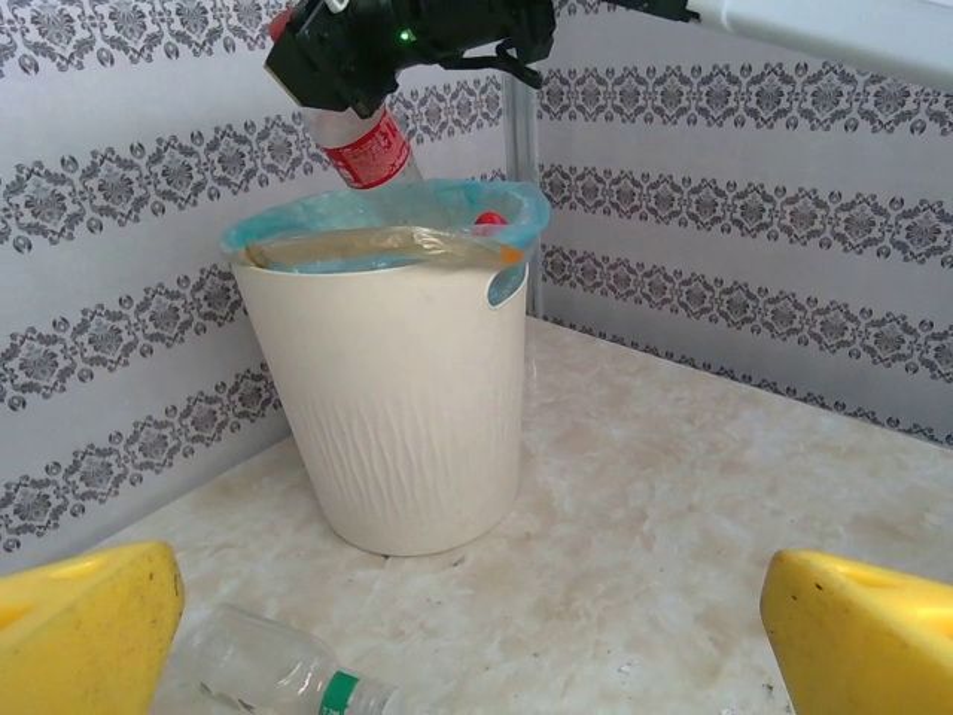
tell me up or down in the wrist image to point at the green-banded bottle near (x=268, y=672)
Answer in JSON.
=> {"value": "down"}
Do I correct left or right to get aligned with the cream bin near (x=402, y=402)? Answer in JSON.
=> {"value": "left"}
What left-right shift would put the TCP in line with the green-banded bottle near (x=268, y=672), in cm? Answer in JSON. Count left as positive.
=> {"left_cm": 14.8}
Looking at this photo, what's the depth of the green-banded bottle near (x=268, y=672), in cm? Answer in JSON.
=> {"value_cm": 42.8}
